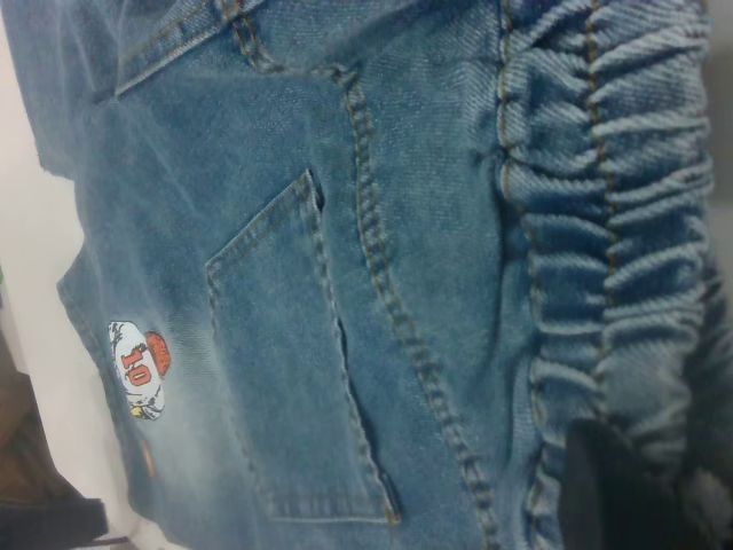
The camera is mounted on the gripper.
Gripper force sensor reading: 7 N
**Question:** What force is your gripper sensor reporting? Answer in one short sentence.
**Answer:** My gripper force sensor reads 7 N.

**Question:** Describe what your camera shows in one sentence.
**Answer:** A blue denim garment with a gathered elastic waistband, a pocket and a small printed patch lies on a pale surface, with dark gripper parts at the edge of the view.

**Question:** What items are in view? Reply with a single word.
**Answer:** Jeans

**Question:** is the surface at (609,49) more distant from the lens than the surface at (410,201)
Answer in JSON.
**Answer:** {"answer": false}

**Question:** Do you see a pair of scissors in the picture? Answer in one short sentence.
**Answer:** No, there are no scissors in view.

